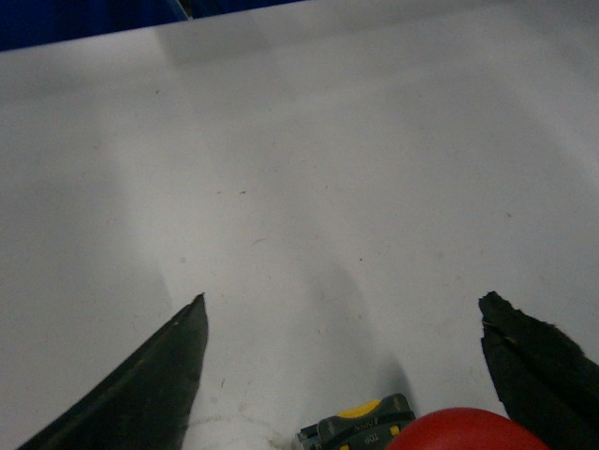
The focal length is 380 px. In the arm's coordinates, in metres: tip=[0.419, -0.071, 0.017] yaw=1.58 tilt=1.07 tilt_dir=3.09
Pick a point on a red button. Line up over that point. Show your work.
Red button: pixel (463, 430)
Where the gripper would land: (321, 355)
Offset right in the picture ≈ 0.015 m
Offset up in the picture ≈ -0.027 m
Picture right, in the arm's axes = (cos(yaw), sin(yaw)) = (cos(1.58), sin(1.58)) = (-0.009, 1.000)
Picture up, in the arm's axes = (-sin(yaw), cos(yaw)) = (-1.000, -0.009)
Move = offset right * picture right + offset up * picture up = 0.015 * (-0.009, 1.000) + (-0.027) * (-1.000, -0.009) = (0.027, 0.015) m
Goal = tip + move = (0.419, -0.071) + (0.027, 0.015) = (0.446, -0.056) m
Distance to move = sqrt(0.027^2 + 0.015^2) = 0.031 m
Already lined up (within 0.02 m)? 0.031 >= 0.02, so no
